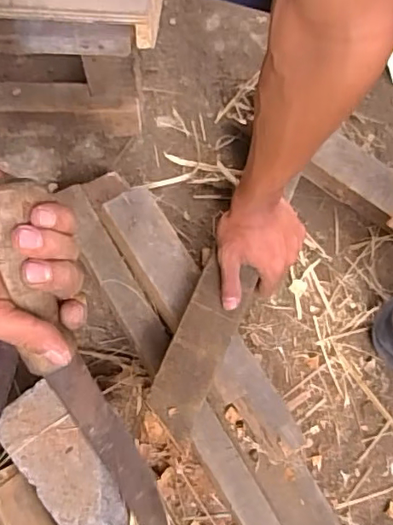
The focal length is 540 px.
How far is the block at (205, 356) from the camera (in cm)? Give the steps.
Endpoints: (249, 266), (170, 432)
Real span ≈ 19.1 cm
Span in pixels = √((249 - 170)² + (432 - 266)²) = 184 px
Distance from the camera = focal length × real span / span in pixels = 540 × 19.1 / 184 = 56.1 cm
